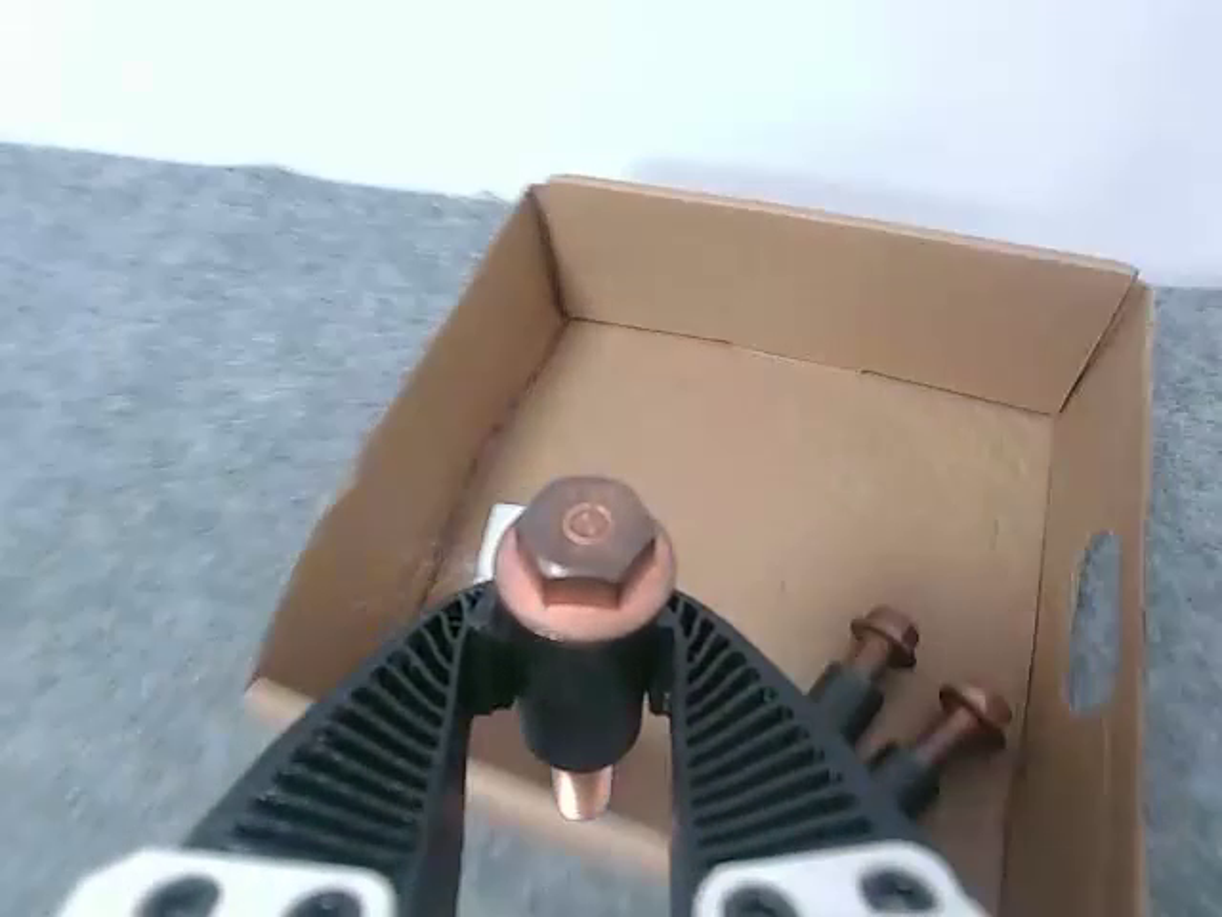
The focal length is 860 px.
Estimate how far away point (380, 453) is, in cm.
24.2
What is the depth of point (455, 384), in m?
0.27
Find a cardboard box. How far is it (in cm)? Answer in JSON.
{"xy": [860, 411], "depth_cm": 30.7}
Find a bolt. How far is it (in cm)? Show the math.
Location: (974, 717)
Opposite edges: (937, 717), (994, 748)
Size in pixels = sqrt((994 - 937)^2 + (748 - 717)^2) = 65 px
Real size: about 1.7 cm
Distance = focal length * real size / size in pixels = 860 * 1.7 / 65 = 22.5 cm
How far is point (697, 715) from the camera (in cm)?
10.1
